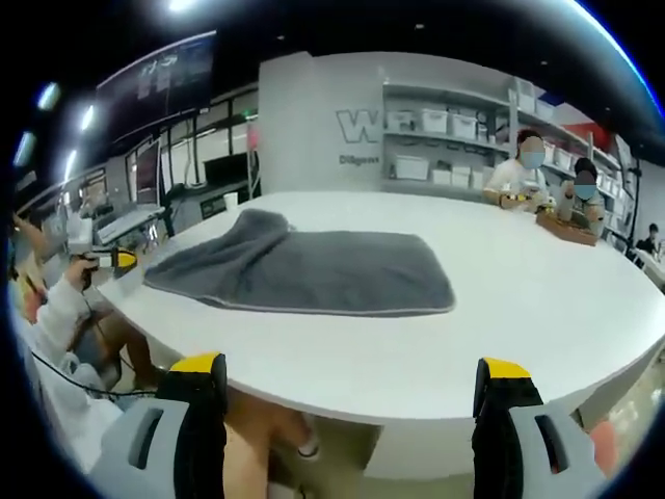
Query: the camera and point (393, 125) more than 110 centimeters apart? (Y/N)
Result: Y.
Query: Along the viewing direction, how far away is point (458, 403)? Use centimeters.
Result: 16.8 centimeters.
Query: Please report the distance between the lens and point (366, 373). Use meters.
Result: 0.218 meters.
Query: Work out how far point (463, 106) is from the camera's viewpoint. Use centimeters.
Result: 204.7 centimeters.
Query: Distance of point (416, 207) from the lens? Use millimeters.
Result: 914 millimeters.
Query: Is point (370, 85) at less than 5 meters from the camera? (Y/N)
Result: Y.
